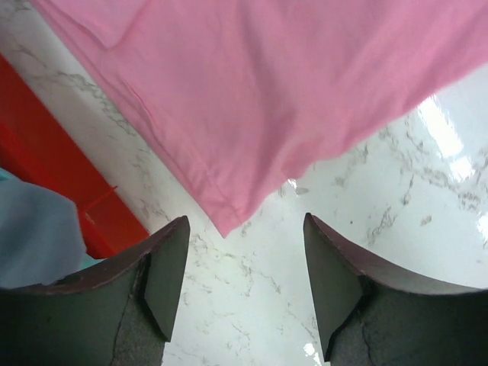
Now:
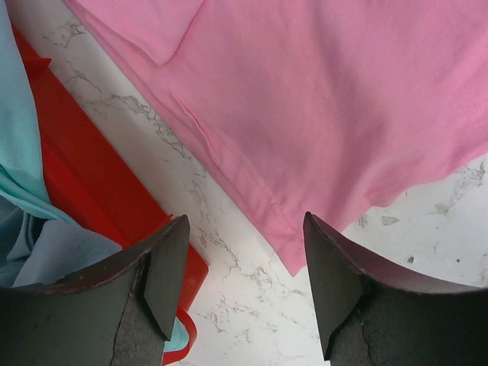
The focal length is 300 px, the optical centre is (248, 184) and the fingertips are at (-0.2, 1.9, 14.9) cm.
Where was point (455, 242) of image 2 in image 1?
[349, 207]
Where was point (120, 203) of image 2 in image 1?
[68, 173]
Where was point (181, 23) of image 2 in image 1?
[130, 12]
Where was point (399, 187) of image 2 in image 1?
[307, 162]
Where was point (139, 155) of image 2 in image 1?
[84, 131]
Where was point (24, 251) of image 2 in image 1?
out of view
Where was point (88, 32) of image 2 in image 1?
[34, 9]
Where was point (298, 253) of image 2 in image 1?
[228, 218]
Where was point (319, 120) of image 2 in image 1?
[246, 105]
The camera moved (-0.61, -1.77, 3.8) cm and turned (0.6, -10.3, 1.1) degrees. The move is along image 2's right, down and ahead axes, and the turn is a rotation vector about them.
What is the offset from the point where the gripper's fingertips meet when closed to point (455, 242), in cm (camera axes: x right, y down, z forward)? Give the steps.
Match in image 1: (349, 207)
Lens distortion: small
With the camera's turn undone = (349, 207) rotated by (-0.6, 10.3, -1.1) degrees = (414, 210)
Shift in x = 414 - 455 = -41 px
Pixels from centre = 414 - 248 = 166 px
Depth = (focal length · move right - pixels from centre · move ahead) / shift = (300 · (-0.61) - 166 · 3.8) / (-41) = (-183 - 630.8) / (-41) = -813.8 / (-41) = 19.8 cm
Right of the camera ≈ 13.8 cm
Down from the camera ≈ 4.0 cm
From the fingertips = (right, down, depth) - fingertips = (13.8, 4.0, 19.8) - (-0.2, 1.9, 14.9) = (14.0, 2.1, 4.9) cm
Would closing now pinch that exact spot? no
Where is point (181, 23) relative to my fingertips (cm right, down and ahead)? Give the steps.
Match in image 1: (130, 12)
Lens distortion: small
With the camera's turn undone = (130, 12) rotated by (-0.6, 10.3, -1.1) degrees = (186, 27)
Shift in x = 186 - 181 = 5 px, too small to triangulate
Depth by eye ≈ 18.9 cm
Right of the camera = (x - centre x) · depth / focal length = (181 - 248) · 18.9 / 300 = -4.2 cm
Down from the camera = (y - centre y) · depth / focal length = (23 - 184) · 18.9 / 300 = -10.1 cm
From the fingertips = (right, down, depth) - fingertips = (-4.2, -10.1, 18.9) - (-0.2, 1.9, 14.9) = (-4.0, -12.0, 4.0) cm
Would closing now pinch that exact spot? no
